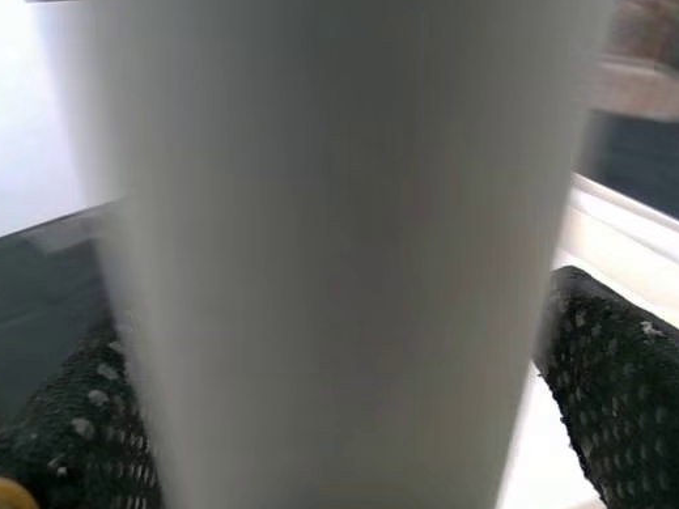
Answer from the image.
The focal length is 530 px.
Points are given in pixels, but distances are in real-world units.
point-to-point distance the spot at [105, 442]–the spot at [640, 490] ... 66 millimeters
the spot at [574, 309] camera depth ... 82 millimeters
deeper of the spot at [454, 508] and the spot at [179, 37] ... The spot at [454, 508]
